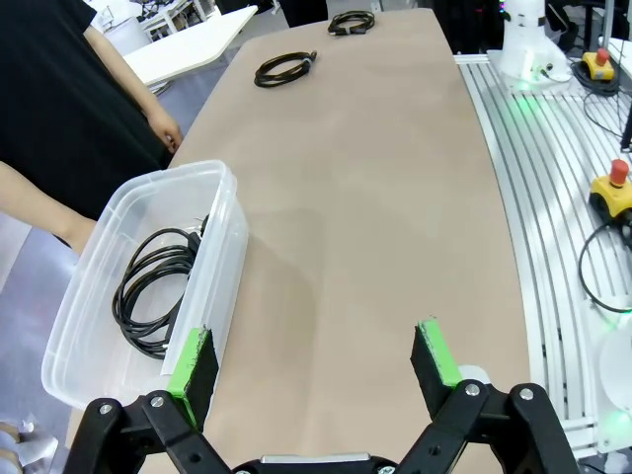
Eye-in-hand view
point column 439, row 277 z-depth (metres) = 0.396
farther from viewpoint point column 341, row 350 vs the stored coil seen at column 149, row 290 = stored coil seen at column 149, row 290
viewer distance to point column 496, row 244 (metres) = 0.399
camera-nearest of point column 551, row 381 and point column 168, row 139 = point column 551, row 381
